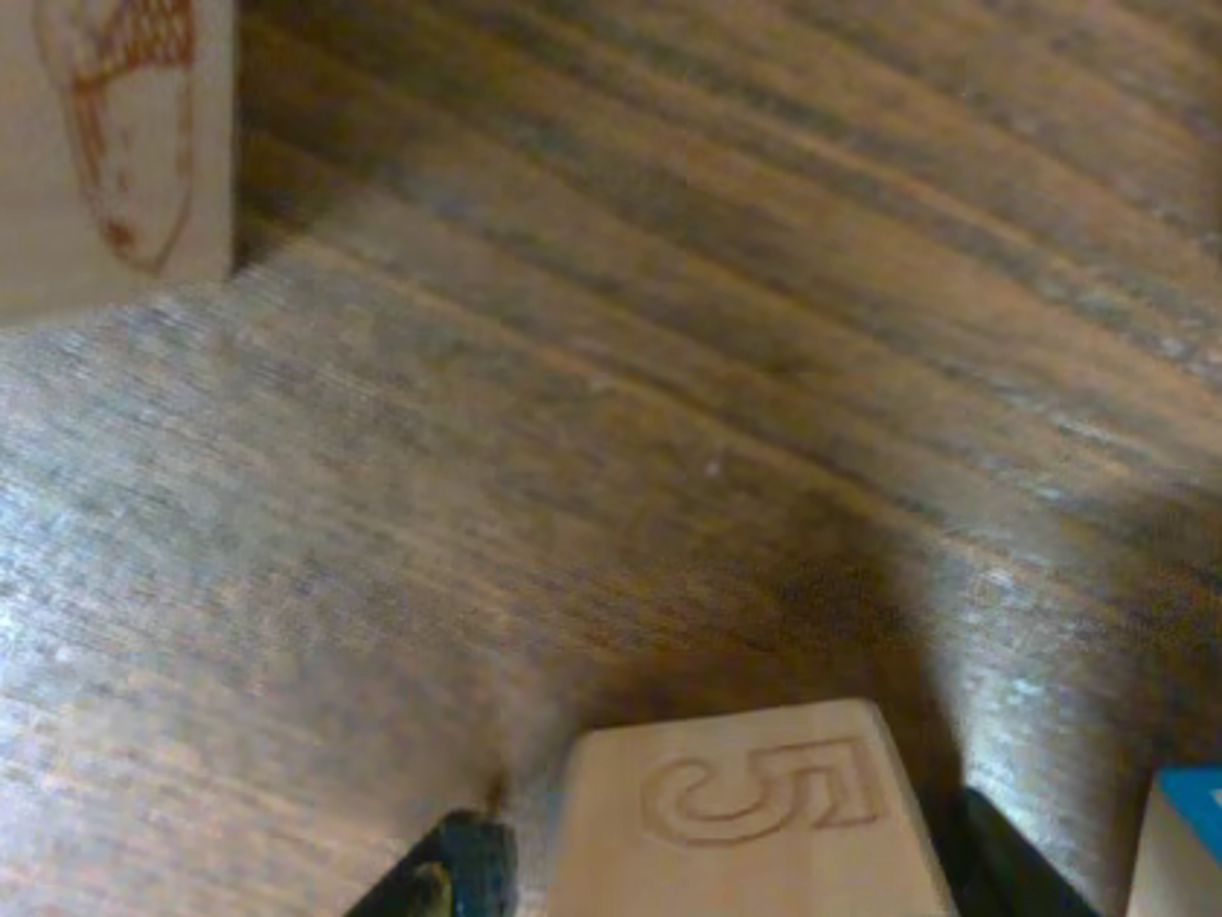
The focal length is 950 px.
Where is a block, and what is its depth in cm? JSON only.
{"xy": [749, 906], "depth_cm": 6.9}
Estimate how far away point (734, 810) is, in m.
0.079
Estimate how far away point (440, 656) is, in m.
0.092
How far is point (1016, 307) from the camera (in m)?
0.081
